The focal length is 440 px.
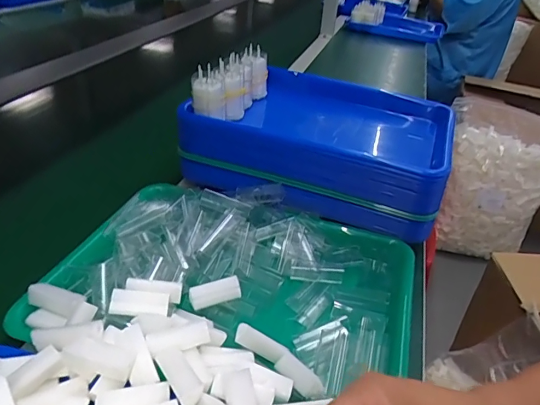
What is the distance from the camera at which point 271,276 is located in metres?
0.451

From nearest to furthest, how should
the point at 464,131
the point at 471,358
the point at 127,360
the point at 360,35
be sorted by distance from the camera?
the point at 127,360 < the point at 471,358 < the point at 360,35 < the point at 464,131

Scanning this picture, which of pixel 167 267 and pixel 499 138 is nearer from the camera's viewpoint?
pixel 167 267

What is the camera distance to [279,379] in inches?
13.25

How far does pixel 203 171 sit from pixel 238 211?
105 mm

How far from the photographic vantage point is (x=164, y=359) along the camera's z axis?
0.317 m

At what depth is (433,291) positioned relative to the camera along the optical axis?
148.2cm

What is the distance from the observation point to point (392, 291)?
0.442 m

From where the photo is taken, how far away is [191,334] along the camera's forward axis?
340mm

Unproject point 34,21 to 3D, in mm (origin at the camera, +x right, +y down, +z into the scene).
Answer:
(-776, -598, 1508)

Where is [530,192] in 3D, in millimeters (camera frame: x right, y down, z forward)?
(930, -34, 1503)

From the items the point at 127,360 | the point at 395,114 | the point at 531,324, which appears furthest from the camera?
the point at 531,324

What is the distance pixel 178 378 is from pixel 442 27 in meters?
1.597

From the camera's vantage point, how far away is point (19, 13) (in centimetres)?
144.4

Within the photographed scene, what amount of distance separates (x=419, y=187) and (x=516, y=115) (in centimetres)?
123.8

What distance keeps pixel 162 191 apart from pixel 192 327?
0.242 metres

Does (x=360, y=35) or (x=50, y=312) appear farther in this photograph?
(x=360, y=35)

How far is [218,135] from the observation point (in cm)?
52.3

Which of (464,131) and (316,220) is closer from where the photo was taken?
(316,220)

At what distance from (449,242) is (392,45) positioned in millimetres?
785

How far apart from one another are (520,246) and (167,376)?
1676 mm

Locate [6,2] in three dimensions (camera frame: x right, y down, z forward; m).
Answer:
(-0.789, -0.601, 1.377)

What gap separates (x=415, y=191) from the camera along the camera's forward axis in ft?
1.536
